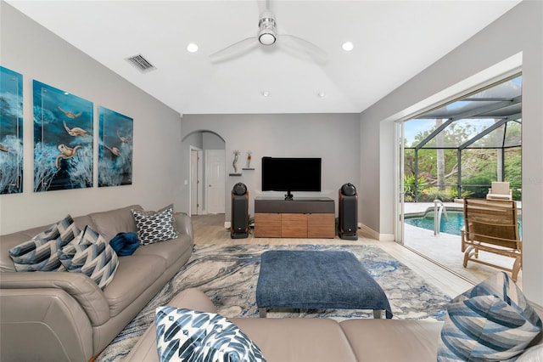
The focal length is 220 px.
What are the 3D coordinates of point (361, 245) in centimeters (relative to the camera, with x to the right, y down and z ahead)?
(157, 113, 388)

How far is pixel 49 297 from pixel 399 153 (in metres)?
4.69

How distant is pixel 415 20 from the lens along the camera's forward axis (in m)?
2.32

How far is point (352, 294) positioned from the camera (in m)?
1.61

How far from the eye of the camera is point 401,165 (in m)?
4.00

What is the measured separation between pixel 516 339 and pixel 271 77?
414 cm

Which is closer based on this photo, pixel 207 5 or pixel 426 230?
pixel 207 5

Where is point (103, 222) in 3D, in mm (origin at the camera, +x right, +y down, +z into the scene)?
(-1765, 431, 2311)

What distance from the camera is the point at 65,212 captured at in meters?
2.32

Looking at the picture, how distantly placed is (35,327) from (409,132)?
550 centimetres

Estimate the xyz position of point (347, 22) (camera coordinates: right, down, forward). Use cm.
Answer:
(89, -185, 257)

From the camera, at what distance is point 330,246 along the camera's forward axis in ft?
12.7

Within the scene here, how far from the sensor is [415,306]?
205 cm

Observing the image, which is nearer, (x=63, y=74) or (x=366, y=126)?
(x=63, y=74)

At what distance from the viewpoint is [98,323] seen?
55.0 inches

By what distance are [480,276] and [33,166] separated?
488cm

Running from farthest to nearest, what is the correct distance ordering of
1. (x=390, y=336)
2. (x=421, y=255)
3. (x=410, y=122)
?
(x=410, y=122)
(x=421, y=255)
(x=390, y=336)

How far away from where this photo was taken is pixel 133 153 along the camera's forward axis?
3.39 meters

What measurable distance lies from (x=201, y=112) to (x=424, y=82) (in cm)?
412

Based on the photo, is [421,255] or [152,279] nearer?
[152,279]

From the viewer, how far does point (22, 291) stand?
1237 mm

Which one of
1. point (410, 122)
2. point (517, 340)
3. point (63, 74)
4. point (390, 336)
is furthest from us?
point (410, 122)

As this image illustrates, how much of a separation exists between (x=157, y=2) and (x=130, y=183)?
2.35m
